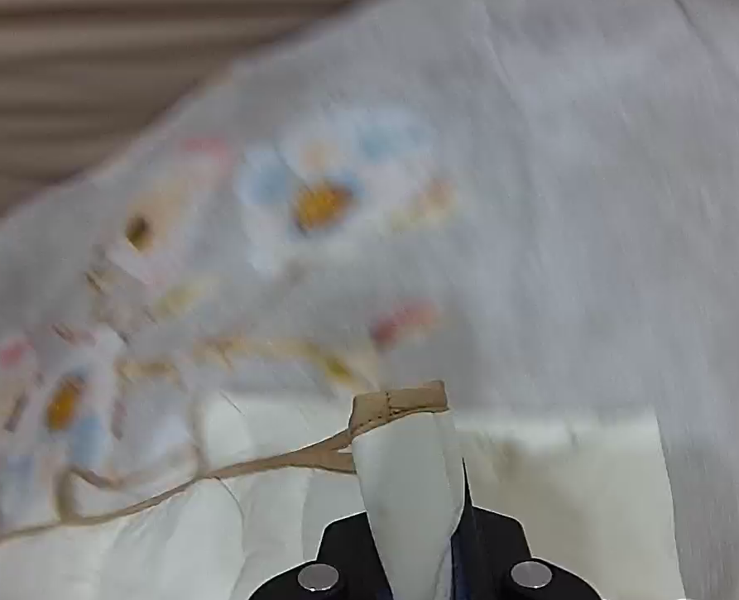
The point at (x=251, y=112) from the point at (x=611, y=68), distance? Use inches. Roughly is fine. 13 in
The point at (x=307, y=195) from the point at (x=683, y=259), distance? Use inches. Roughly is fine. 11 in
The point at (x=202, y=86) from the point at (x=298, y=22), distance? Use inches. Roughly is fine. 5 in
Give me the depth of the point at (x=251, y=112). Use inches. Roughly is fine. 19 in
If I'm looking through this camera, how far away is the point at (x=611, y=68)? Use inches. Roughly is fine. 12 in
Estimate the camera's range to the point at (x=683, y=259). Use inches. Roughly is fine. 9 in
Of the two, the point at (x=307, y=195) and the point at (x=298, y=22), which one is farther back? The point at (x=298, y=22)
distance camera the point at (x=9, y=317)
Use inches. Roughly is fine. 22 in
